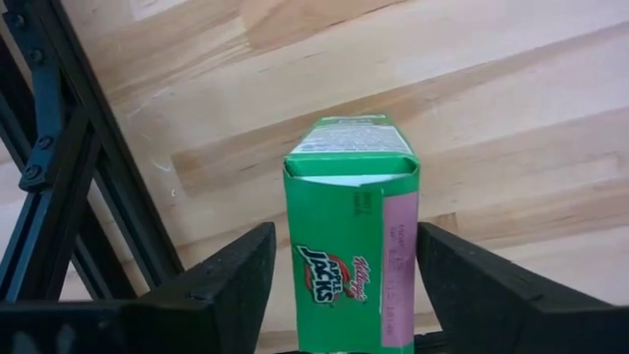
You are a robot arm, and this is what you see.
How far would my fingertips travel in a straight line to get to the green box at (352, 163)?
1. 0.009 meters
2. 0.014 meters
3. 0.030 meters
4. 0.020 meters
3.

